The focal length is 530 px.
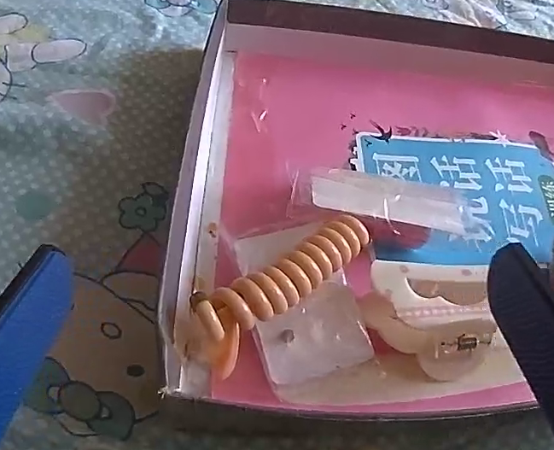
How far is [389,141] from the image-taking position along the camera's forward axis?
27.3 centimetres

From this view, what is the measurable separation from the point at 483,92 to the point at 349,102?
94 millimetres

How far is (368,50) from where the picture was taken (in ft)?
0.99

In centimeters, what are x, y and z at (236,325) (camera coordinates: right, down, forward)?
(-1.4, 3.4, 17.5)

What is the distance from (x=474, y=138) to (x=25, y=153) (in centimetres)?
23.9

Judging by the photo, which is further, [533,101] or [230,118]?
[533,101]

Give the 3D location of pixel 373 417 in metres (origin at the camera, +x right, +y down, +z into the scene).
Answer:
(0.029, 0.060, 0.152)

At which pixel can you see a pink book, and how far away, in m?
[450, 146], 0.275 m

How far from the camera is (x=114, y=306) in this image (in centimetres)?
20.5

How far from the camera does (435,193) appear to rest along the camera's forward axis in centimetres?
23.4

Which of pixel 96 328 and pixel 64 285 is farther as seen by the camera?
pixel 96 328

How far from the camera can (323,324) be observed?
198mm

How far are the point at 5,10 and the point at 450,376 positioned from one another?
339 mm

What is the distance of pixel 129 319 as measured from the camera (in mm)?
204

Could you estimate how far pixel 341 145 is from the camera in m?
0.27

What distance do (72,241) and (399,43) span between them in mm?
218

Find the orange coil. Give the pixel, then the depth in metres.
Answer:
[288,277], 0.184 metres

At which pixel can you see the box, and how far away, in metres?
(414,30), 0.295 metres

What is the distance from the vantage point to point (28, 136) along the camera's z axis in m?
0.23

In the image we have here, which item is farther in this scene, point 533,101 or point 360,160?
point 533,101
